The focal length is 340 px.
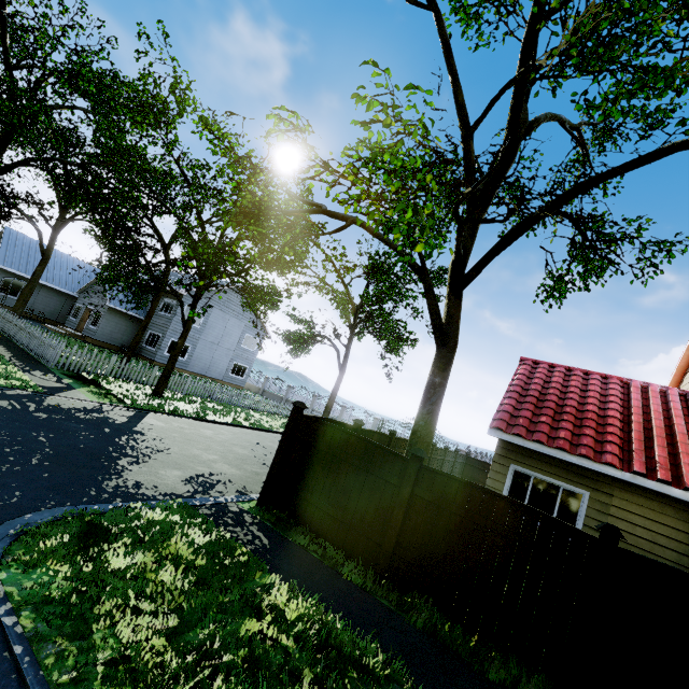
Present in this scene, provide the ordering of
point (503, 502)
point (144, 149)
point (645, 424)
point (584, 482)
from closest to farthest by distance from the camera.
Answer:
point (503, 502) < point (584, 482) < point (645, 424) < point (144, 149)

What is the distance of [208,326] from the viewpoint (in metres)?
30.6

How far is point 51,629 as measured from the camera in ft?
9.93

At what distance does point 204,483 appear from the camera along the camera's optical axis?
24.9 feet

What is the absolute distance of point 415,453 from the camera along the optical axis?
20.0 ft

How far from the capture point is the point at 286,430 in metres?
7.65

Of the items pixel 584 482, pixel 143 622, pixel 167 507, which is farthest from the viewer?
pixel 584 482

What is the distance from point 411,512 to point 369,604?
1.49 m

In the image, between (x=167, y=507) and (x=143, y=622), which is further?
(x=167, y=507)

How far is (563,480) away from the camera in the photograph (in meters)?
9.76

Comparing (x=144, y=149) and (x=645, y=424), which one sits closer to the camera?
(x=645, y=424)

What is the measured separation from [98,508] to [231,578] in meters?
2.36

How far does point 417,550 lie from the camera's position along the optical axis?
5.73m

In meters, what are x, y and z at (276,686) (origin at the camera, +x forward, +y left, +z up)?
(3.23, 0.64, -3.20)

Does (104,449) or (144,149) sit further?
(144,149)

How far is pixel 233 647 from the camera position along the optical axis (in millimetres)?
3348

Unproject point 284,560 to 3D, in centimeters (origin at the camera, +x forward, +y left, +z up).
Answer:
(554, 96, -347)

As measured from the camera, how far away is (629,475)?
8.77 metres

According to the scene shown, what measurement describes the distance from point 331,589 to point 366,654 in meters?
1.28

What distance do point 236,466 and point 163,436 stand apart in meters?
2.38

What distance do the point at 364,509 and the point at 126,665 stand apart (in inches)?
161

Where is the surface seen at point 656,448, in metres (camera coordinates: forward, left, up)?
(9.23, -8.35, -2.78)

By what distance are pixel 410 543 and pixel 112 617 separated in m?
4.24
